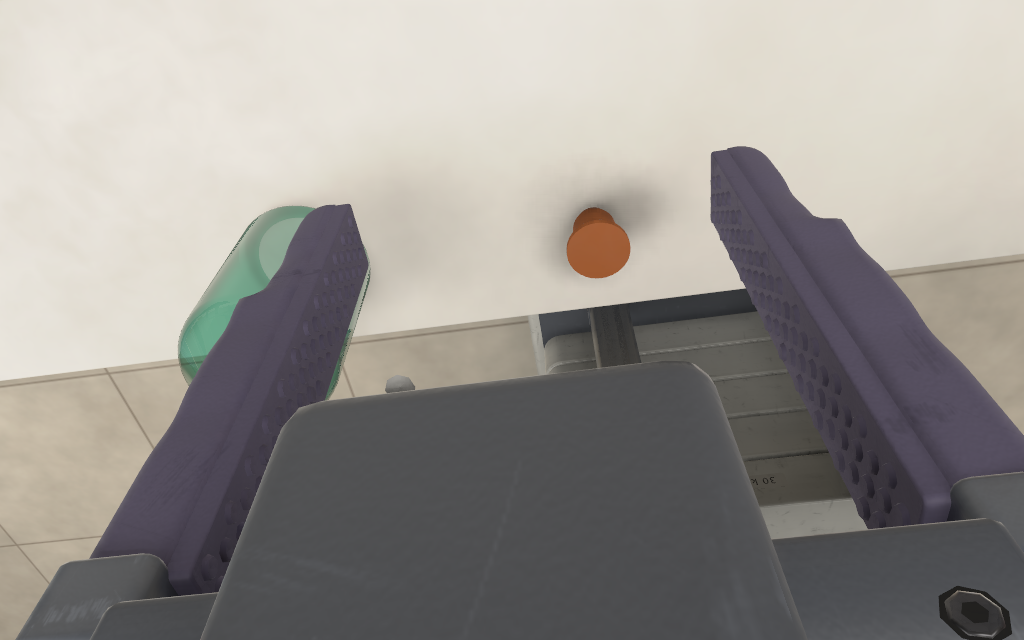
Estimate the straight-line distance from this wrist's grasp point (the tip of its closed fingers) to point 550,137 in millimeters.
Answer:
301

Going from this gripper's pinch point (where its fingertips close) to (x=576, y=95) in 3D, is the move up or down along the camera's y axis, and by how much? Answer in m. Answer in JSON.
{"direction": "up", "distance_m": 0.111}

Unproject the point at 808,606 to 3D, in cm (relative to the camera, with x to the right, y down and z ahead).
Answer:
(2.3, 2.3, 5.7)

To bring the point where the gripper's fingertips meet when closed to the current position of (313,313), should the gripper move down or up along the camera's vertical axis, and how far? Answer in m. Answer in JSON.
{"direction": "down", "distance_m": 0.024}

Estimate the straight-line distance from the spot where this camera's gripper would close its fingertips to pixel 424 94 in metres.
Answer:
0.300

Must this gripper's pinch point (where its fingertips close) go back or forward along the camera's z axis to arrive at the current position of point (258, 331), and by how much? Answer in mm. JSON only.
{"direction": "back", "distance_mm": 44}

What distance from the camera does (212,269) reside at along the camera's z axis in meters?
0.510

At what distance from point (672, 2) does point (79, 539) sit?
202.0cm

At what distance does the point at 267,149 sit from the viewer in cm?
45.9

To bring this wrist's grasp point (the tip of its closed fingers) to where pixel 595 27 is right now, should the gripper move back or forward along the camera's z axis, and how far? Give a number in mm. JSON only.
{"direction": "forward", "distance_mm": 250}

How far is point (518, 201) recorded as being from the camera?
0.479 meters

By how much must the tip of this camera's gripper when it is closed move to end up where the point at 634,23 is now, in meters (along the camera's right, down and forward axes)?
(0.066, -0.145, 0.248)

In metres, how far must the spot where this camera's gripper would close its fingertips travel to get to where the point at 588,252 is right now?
0.292

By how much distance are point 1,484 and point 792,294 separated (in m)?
2.102

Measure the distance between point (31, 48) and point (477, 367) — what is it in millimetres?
1154

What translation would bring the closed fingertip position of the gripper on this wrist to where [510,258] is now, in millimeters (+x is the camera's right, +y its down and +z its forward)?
(-6, -18, 337)

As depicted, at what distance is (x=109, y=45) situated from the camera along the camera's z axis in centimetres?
42.3

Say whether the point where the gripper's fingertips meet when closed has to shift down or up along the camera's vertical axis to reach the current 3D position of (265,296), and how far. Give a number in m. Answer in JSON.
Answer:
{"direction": "down", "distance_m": 0.021}

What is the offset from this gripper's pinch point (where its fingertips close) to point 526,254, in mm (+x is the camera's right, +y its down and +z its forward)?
(6, -20, 335)

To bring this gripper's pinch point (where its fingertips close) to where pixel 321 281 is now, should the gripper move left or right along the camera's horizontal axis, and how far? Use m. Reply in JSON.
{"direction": "left", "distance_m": 0.041}
